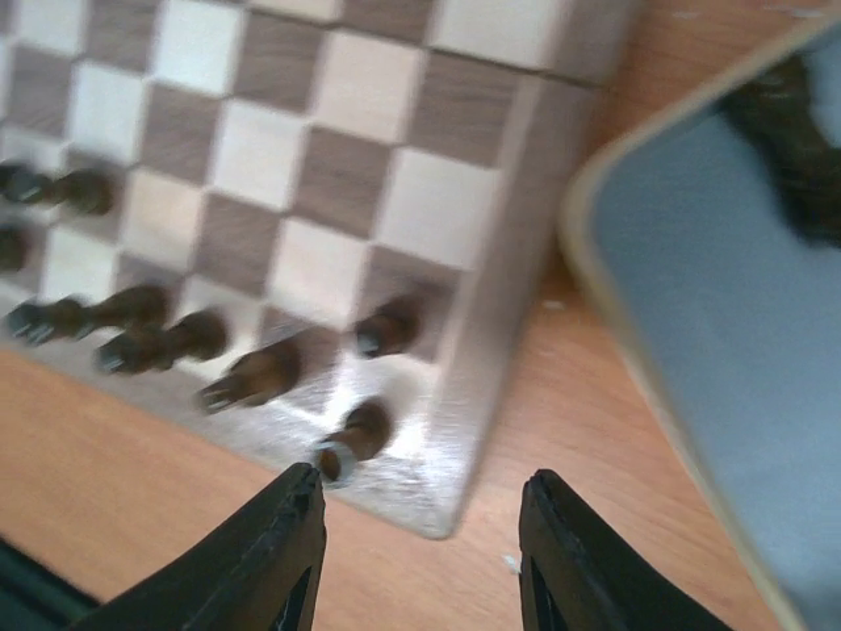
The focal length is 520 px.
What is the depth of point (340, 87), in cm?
15.6
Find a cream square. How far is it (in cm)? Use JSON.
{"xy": [369, 75], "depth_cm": 15.4}
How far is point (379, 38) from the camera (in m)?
0.15
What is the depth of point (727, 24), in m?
0.15
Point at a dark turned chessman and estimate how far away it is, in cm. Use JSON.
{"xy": [769, 111], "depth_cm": 14.1}
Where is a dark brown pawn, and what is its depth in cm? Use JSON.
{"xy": [264, 373], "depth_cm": 14.9}
